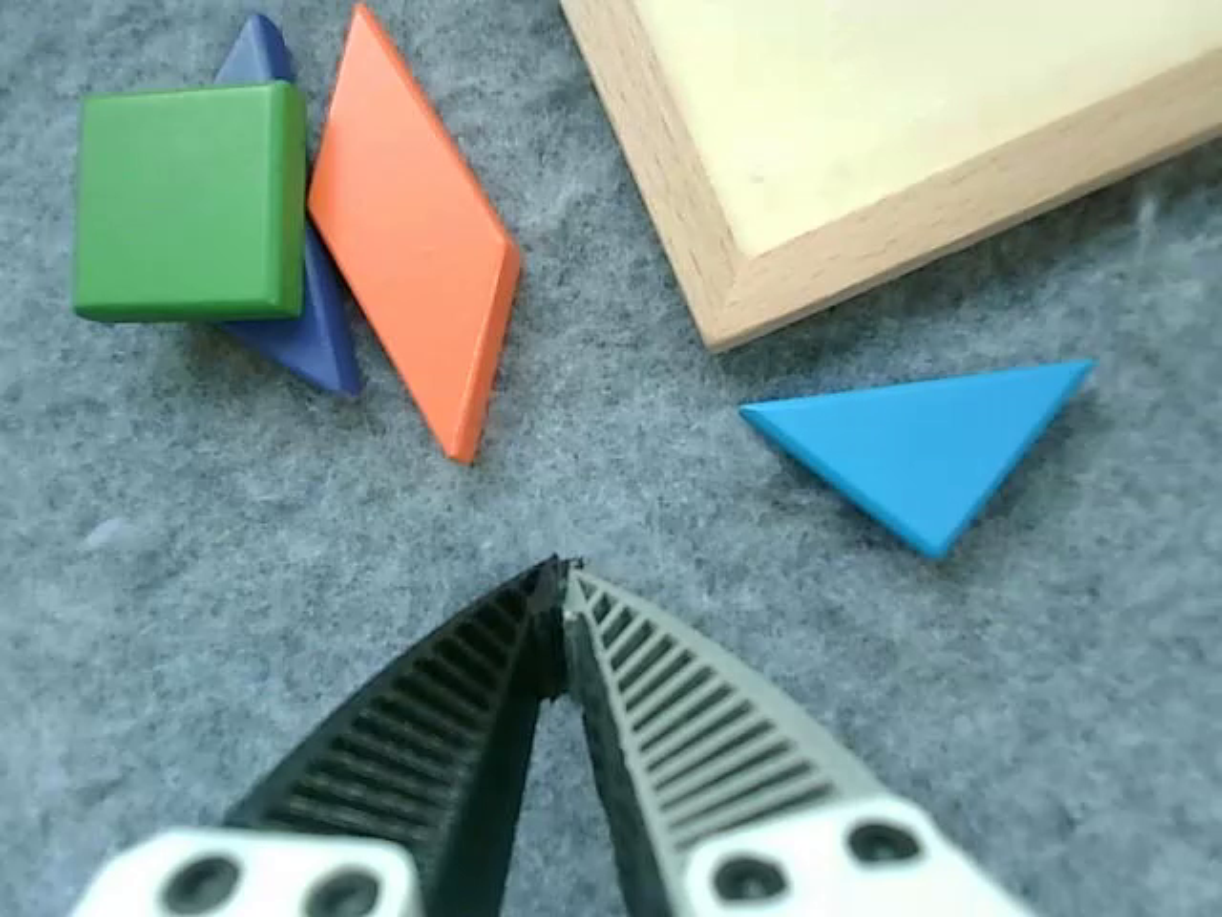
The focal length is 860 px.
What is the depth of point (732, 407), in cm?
12.6
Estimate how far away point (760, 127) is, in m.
0.123
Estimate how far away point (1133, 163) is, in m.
0.112
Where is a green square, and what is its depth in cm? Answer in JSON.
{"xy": [188, 201], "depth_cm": 12.8}
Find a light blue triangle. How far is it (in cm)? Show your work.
Position in the image: (927, 446)
Opposite edges: (915, 382), (938, 557)
Size in pixels = √((938 − 915)² + (557 − 382)²) = 177 px
True size ≈ 2.3 cm
Depth = focal length × true size ÷ size in pixels = 860 × 2.3 ÷ 177 = 11.2 cm
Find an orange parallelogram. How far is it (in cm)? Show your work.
Position in the image: (411, 230)
Opposite edges: (343, 274), (484, 193)
Size in pixels = √((484 − 343)² + (274 − 193)²) = 163 px
True size ≈ 2.5 cm
Depth = focal length × true size ÷ size in pixels = 860 × 2.5 ÷ 163 = 13.2 cm
